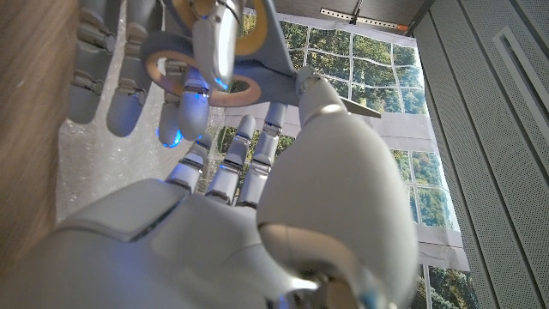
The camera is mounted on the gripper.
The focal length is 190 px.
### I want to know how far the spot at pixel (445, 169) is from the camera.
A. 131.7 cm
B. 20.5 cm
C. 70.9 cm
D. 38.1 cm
A. 131.7 cm

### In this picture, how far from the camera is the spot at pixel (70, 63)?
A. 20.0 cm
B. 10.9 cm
A. 20.0 cm

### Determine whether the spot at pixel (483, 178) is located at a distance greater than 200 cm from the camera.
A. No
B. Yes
A. No

